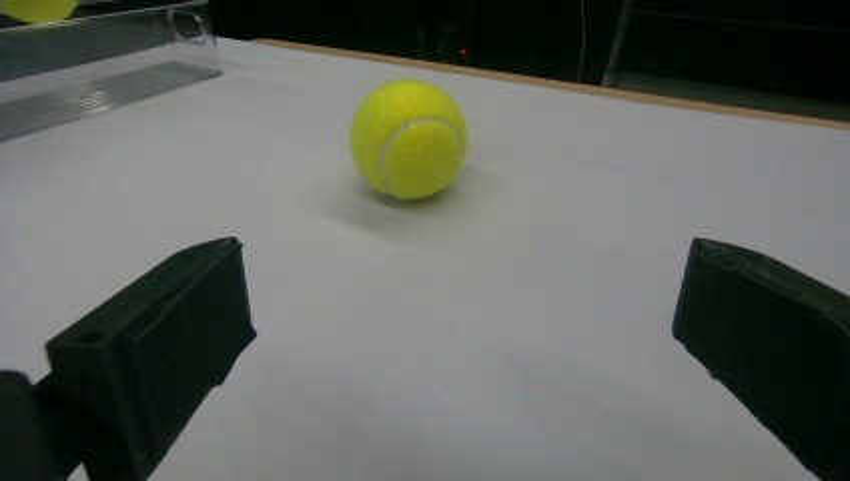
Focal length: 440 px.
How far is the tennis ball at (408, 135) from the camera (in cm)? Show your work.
True span ~ 6.3 cm
Endpoints: (408, 81), (408, 199)
Apparent span = 199 - 81 = 118 px
Depth = focal length * true span / apparent span = 440 * 6.3 / 118 = 23.5 cm
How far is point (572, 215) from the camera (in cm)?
25.2
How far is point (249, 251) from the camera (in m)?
0.222
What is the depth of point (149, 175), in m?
0.287
